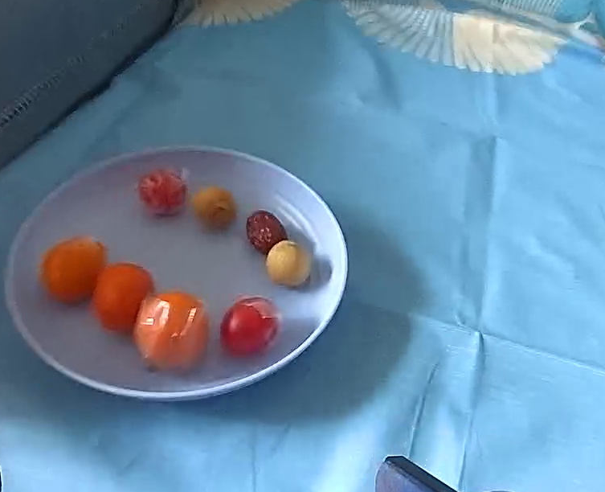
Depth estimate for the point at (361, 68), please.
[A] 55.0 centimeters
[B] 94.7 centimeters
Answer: [A]
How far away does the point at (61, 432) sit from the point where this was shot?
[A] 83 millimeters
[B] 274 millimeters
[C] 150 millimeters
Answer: [B]
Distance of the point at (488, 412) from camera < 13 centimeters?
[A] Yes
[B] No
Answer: [B]
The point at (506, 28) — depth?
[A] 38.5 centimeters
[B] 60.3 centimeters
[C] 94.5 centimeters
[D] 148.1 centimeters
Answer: [B]
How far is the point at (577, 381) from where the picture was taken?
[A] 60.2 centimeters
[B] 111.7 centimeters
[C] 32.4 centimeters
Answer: [C]
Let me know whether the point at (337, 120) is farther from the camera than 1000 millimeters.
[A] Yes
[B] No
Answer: [B]
